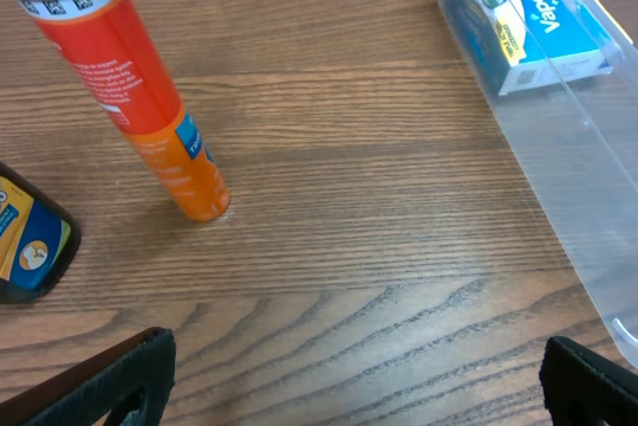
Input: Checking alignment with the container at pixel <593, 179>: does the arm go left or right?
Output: right
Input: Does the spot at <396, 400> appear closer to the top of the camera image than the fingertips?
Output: no
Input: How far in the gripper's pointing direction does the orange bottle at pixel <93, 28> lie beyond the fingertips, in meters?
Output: 0.061
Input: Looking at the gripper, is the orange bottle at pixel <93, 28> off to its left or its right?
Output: left
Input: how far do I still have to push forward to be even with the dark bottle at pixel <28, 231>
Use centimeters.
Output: 8.1
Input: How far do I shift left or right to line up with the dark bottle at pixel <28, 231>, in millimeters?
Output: 149 left
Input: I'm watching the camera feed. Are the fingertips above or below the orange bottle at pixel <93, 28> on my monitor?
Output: below
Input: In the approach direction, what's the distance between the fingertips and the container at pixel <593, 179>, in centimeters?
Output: 14.0
